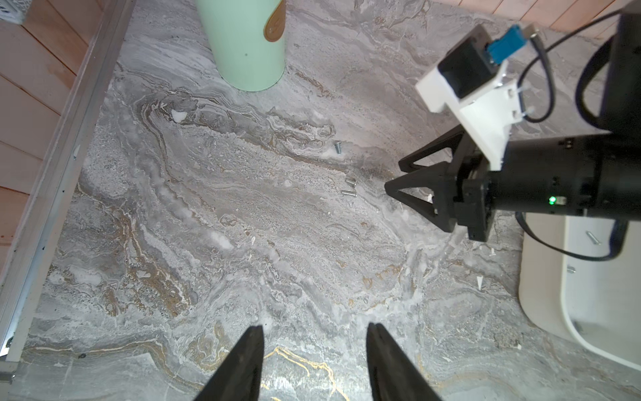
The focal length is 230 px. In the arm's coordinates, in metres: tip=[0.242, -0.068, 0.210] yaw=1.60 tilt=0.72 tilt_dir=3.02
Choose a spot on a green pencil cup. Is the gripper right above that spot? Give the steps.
Green pencil cup: pixel (243, 25)
Where the gripper would land: (294, 287)
Gap right in the image ~ -0.064 m
Gap up in the image ~ 0.266 m
Image right, in the arm's axes = (cos(yaw), sin(yaw)) = (cos(1.60), sin(1.60)) = (-0.029, 1.000)
Image up, in the arm's axes = (-sin(yaw), cos(yaw)) = (-1.000, -0.029)
Move = gap right * image right + gap up * image up = -0.064 * (-0.029, 1.000) + 0.266 * (-1.000, -0.029) = (-0.264, -0.072) m
Target = tip + move = (0.242, -0.068) + (-0.264, -0.072) = (-0.022, -0.140) m
Length of the move = sqrt((-0.264)**2 + (-0.072)**2) = 0.274 m
Lined up (within 0.02 m)? 0.274 >= 0.02, so no
